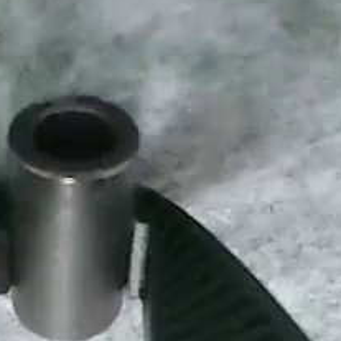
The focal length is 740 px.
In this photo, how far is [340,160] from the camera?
0.123 meters

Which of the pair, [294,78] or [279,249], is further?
[279,249]

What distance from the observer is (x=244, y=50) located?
0.349ft

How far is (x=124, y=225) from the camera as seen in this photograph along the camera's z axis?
10.6 cm

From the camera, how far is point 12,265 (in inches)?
4.38

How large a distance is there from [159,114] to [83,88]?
1.3 centimetres

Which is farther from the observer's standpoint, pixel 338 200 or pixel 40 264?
pixel 338 200

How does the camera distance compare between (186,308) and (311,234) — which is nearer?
(186,308)

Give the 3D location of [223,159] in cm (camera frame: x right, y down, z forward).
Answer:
(0.8, -0.2, 11.9)

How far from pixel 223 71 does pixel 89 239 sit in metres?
0.031

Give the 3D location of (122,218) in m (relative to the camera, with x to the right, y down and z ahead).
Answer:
(-0.007, 0.007, 0.104)

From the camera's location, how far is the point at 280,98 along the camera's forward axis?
113 millimetres

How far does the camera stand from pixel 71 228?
99mm

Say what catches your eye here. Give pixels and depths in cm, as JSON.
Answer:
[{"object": "sleeve", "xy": [73, 165], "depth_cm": 9.5}]

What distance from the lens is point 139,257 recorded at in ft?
0.377

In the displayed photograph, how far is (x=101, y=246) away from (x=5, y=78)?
27mm

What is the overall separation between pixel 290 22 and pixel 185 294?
0.040 meters

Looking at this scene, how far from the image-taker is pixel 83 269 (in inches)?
4.12
